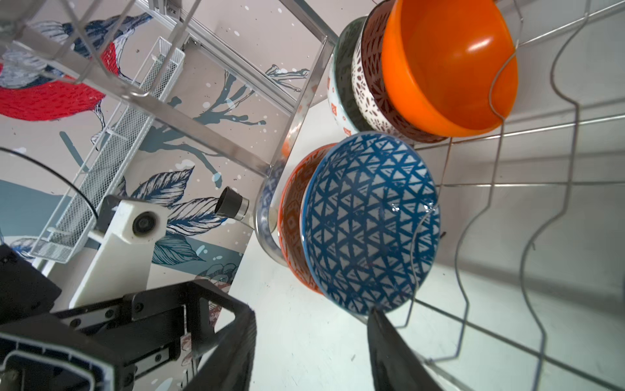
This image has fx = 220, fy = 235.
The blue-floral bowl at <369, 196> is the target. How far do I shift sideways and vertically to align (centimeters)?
5.2 cm right, 0.0 cm up
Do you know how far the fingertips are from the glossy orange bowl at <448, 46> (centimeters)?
21.1 cm
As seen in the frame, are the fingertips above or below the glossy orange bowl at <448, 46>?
below
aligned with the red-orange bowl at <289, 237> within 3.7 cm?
yes
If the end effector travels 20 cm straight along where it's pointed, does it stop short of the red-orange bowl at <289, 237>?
no
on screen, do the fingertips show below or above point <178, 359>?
above
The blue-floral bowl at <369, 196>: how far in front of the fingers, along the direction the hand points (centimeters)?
10.4 cm
